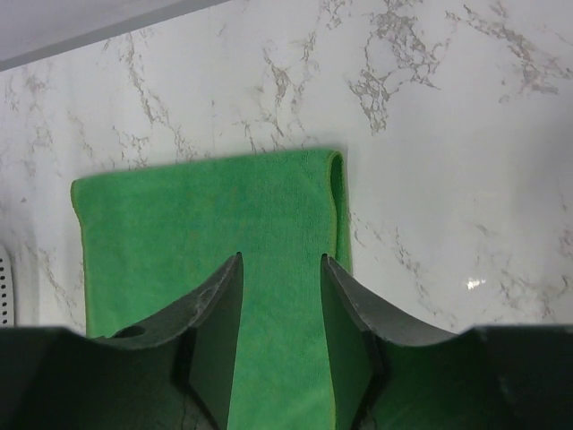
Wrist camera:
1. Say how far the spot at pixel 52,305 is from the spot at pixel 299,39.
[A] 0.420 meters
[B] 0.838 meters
[A] 0.420 meters
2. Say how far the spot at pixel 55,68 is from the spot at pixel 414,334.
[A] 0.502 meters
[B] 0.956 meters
[A] 0.502 meters
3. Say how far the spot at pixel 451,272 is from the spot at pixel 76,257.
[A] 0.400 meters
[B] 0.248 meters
[A] 0.400 meters
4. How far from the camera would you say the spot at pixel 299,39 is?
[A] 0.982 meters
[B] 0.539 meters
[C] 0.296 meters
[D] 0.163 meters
[C] 0.296 meters
